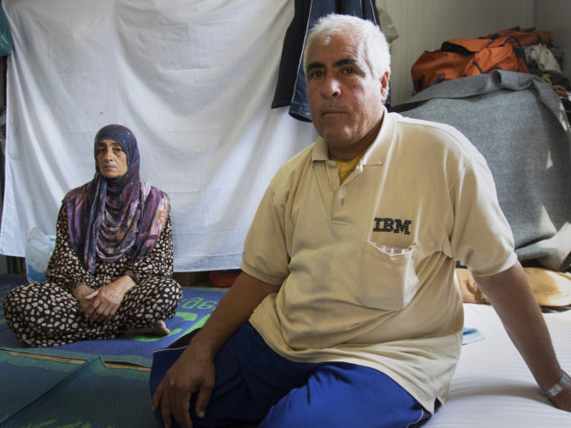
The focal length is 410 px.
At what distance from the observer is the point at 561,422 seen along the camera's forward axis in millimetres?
765

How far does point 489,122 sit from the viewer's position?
1897 mm

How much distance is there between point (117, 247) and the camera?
6.34 ft

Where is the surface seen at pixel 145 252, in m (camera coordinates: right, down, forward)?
(-0.67, 0.19, 1.95)

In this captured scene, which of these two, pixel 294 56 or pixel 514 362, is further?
pixel 294 56

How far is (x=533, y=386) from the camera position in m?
0.91

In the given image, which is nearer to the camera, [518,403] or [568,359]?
[518,403]

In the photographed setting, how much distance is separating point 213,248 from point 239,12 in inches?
57.1

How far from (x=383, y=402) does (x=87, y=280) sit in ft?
5.07

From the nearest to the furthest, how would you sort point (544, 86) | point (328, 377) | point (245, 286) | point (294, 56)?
point (328, 377)
point (245, 286)
point (544, 86)
point (294, 56)

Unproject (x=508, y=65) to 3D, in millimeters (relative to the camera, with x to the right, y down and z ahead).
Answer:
(1148, -763, 2098)

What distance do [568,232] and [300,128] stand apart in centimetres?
147

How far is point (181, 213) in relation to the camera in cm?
262

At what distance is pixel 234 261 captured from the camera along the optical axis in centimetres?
256

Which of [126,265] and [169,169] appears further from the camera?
[169,169]

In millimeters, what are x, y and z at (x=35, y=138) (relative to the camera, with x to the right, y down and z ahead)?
(-1725, -523, 2799)

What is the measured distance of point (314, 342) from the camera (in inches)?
34.7

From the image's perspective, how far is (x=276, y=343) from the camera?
3.02ft

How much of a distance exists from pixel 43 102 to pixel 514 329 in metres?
3.09

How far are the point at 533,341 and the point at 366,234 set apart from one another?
38 cm

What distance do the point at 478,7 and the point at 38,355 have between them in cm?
300

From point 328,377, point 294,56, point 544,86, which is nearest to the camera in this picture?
point 328,377

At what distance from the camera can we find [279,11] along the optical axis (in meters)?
2.39
